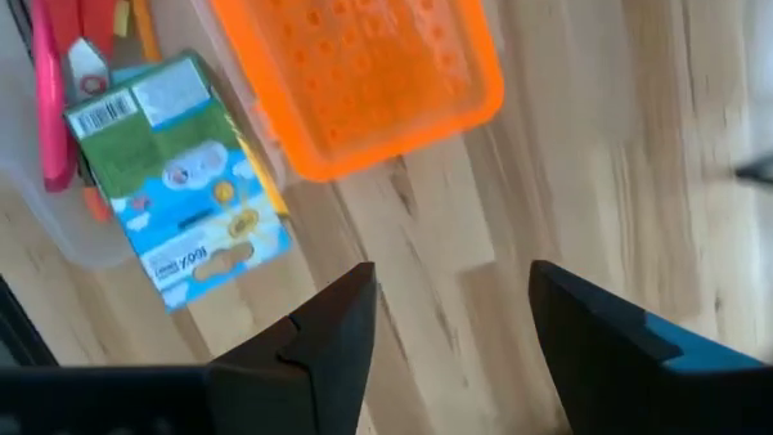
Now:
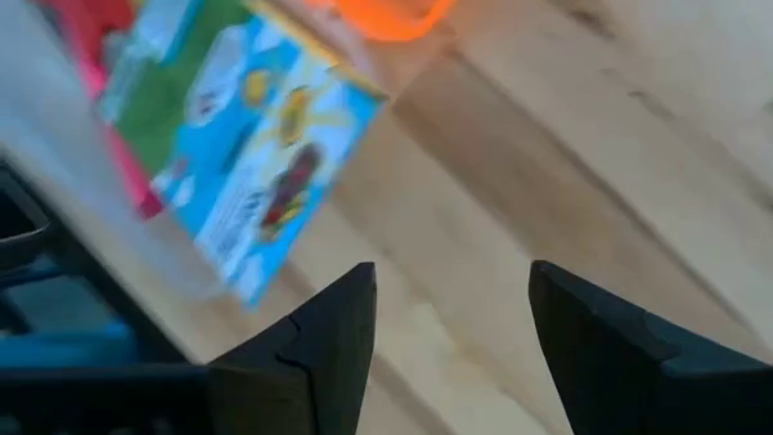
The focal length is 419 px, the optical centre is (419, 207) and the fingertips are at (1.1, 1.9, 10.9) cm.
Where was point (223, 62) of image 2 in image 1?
[205, 160]
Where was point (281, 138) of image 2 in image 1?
[229, 229]
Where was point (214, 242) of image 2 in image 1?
[154, 265]
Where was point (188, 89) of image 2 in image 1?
[170, 158]
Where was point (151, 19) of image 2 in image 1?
[155, 90]
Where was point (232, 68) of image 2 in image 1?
[210, 169]
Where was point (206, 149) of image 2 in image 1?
[169, 205]
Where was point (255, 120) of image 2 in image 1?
[215, 209]
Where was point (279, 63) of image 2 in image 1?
[246, 189]
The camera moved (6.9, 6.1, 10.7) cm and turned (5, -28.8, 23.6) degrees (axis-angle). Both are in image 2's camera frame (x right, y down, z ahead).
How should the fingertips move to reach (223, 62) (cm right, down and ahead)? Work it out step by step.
In image 1: (205, 160)
Lens distortion: small
Corrected for the turn = (205, 160) rotated by (-5, 28.8, -23.6) degrees = (433, 239)
Disparity in x = 433 - 223 = 210 px
Pixels from centre = 433 - 419 = 14 px
Depth = (focal length * move right - pixels from centre * move ahead) / disparity = (419 * 6.9 - 14 * 10.7) / 210 = (2891.1 - 149.8) / 210 = 2741.3 / 210 = 13.1 cm
Right of the camera ~ -6.2 cm
Down from the camera ~ -4.6 cm
From the fingertips = (right, down, depth) - fingertips = (-6.2, -4.6, 13.1) - (1.1, 1.9, 10.9) = (-7.3, -6.5, 2.2) cm
Between the fingers? no
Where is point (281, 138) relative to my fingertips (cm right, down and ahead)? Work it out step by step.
In image 1: (229, 229)
Lens distortion: small
Corrected for the turn = (229, 229) rotated by (-5, 28.8, -23.6) degrees = (475, 290)
Disparity in x = 475 - 281 = 194 px
Pixels from centre = 475 - 419 = 56 px
Depth = (focal length * move right - pixels from centre * move ahead) / disparity = (419 * 6.9 - 56 * 10.7) / 194 = (2891.1 - 599.2) / 194 = 2291.9 / 194 = 11.8 cm
Right of the camera = (x - centre x) * depth / focal length = (281 - 419) * 11.8 / 419 = -3.9 cm
Down from the camera = (y - centre y) * depth / focal length = (138 - 207) * 11.8 / 419 = -1.9 cm
From the fingertips = (right, down, depth) - fingertips = (-3.9, -1.9, 11.8) - (1.1, 1.9, 10.9) = (-5.0, -3.8, 0.9) cm
Between the fingers? no
